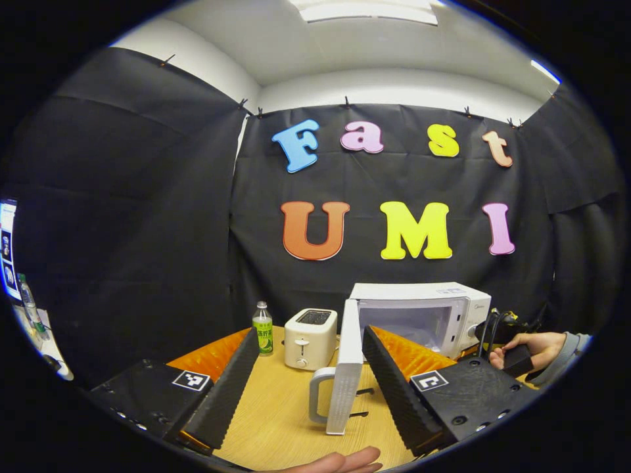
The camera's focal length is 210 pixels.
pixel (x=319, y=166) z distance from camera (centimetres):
97.2
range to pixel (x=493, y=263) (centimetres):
69.6
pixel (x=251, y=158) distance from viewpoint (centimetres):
98.3
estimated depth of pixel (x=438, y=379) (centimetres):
5.8
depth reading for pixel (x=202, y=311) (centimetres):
74.2
